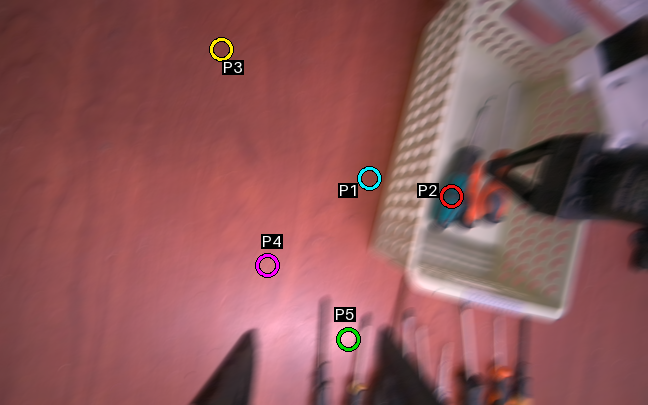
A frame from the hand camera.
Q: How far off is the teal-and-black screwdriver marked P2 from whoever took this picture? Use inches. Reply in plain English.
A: Along the camera's viewing axis, the teal-and-black screwdriver marked P2 is 10.4 inches out.
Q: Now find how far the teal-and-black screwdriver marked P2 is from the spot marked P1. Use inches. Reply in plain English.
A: The distance separating the spot marked P1 and the teal-and-black screwdriver marked P2 is roughly 3.8 inches.
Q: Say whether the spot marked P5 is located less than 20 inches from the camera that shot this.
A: yes
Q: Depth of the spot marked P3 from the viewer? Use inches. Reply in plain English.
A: The spot marked P3 is at a depth of 8.8 inches.
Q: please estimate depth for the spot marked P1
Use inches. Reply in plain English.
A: Measured from the camera, the spot marked P1 is 10.6 inches away.
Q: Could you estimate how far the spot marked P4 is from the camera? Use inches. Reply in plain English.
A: The z-distance from the camera to the spot marked P4 is 9.4 inches.
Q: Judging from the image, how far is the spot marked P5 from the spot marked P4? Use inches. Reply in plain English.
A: Straight-line distance, the spot marked P5 to the spot marked P4: 5.0 inches.
